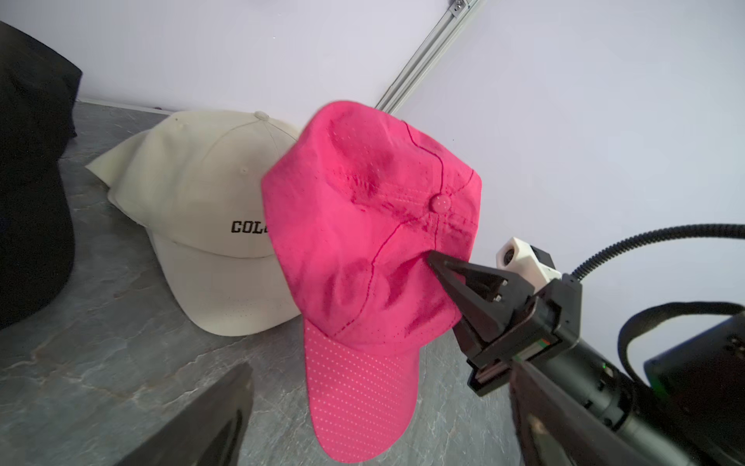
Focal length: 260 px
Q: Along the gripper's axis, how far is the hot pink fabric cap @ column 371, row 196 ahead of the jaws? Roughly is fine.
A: 5 inches.
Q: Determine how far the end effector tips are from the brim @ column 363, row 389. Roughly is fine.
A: 4 inches.
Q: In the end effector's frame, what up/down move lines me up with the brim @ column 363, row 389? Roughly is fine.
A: Down 4 inches.
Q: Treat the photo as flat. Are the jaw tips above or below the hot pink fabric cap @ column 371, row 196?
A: Below.
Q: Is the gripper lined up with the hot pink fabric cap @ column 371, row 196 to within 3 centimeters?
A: Yes.
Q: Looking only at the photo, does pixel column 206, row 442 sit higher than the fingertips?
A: No.
